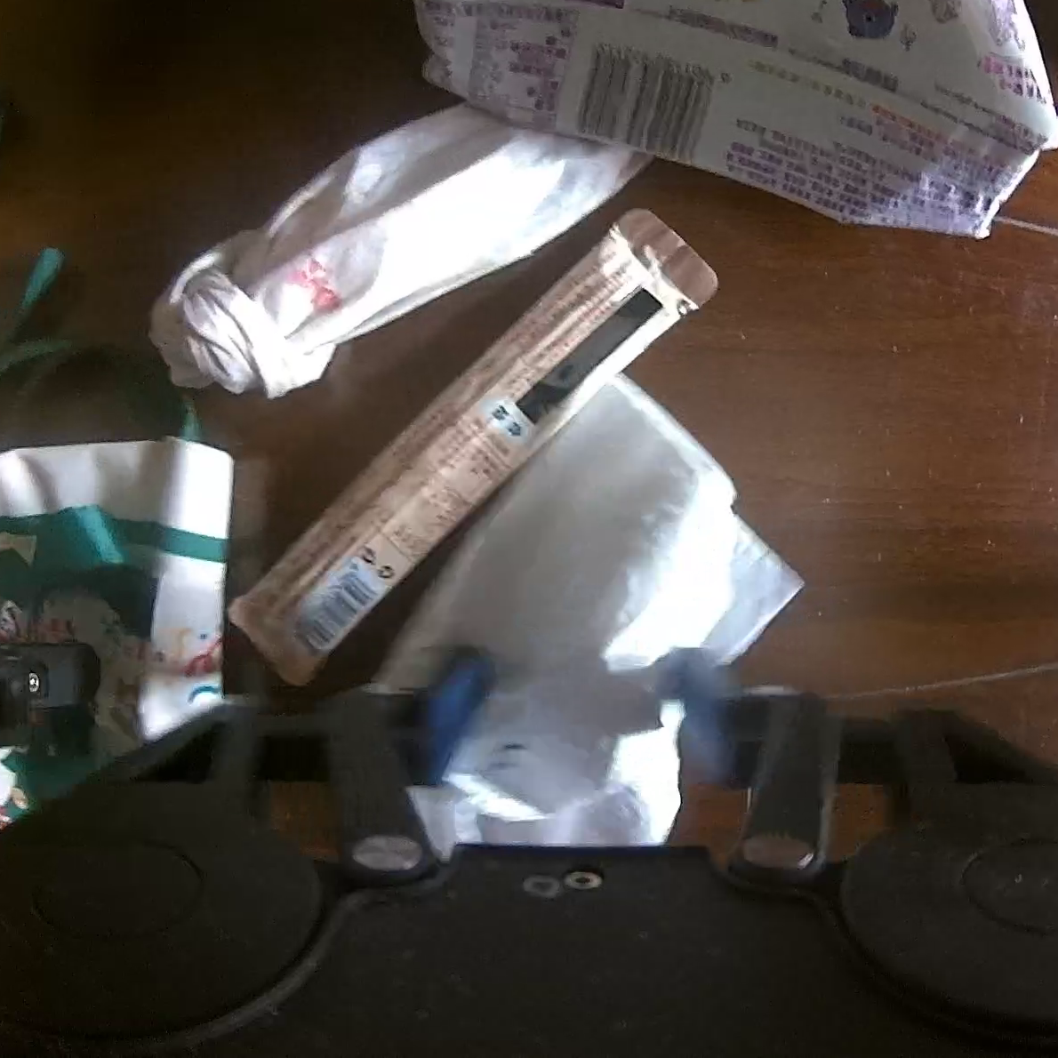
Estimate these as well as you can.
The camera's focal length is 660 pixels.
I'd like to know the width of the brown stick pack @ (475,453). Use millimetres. That'd be about 27 millimeters.
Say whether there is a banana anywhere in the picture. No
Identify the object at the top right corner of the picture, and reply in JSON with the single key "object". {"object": "white and purple printed package"}
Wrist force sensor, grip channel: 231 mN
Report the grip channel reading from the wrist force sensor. 231 mN
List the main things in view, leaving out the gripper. Knotted white plastic bag, long brown packet, white sheet or wrapper, green-and-white bag, printed package, wooden surface
